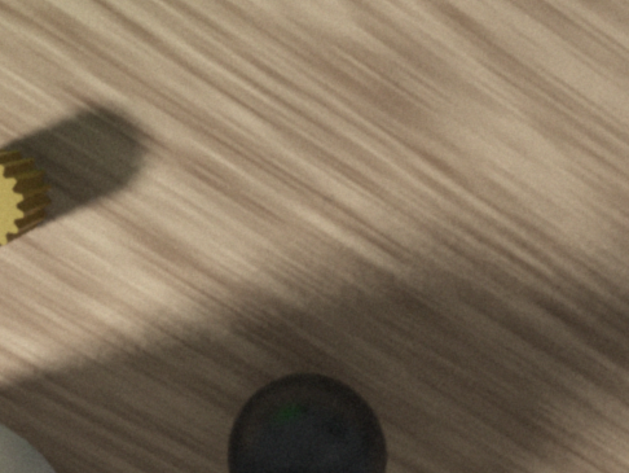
Give the 3D distance separating the spot at <360, 360> and the ball at <307, 456>. A rough figure will do.
=> 5 cm.
What's the camera's distance to the ball at <307, 456>? A rough figure will do.
=> 17 cm.
So how far away from us is the spot at <501, 80> in this picture? A rough figure will do.
=> 19 cm.
Roughly how far is the spot at <133, 62> from the spot at <501, 80> in the actual scene? A rough figure will do.
=> 10 cm.
Compute the depth of the spot at <309, 449> in camera coordinates. A rough figure will do.
=> 17 cm.
